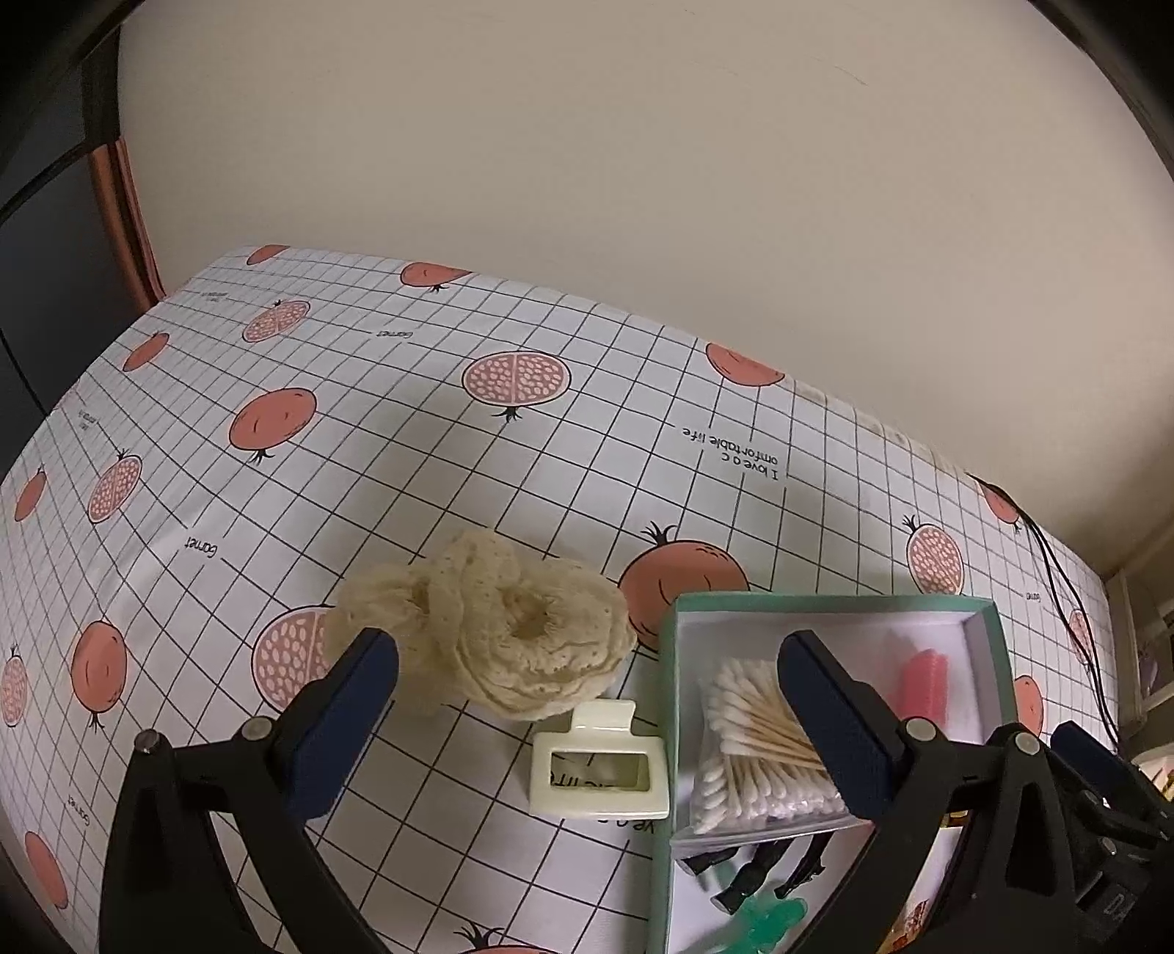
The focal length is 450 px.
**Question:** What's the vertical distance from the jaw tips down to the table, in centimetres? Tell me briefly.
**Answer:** The tips are 7 centimeters up.

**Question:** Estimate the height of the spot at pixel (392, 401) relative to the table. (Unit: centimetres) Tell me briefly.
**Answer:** Its height is 0 centimeters.

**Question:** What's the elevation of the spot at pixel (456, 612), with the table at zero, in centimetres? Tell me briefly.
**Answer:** It's 5 centimeters up.

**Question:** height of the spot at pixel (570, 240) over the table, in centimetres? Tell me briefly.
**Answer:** Its height is 3 centimeters.

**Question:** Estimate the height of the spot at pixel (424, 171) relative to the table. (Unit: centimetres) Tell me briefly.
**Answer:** It's 8 centimeters up.

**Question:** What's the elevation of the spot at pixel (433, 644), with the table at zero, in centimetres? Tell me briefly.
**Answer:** Its height is 4 centimeters.

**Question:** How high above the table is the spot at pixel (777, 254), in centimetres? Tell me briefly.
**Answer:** Its height is 8 centimeters.

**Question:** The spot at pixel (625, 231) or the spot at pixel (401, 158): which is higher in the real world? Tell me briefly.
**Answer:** It's the spot at pixel (401, 158).

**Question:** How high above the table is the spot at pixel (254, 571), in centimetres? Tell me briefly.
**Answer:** Its height is 0 centimeters.

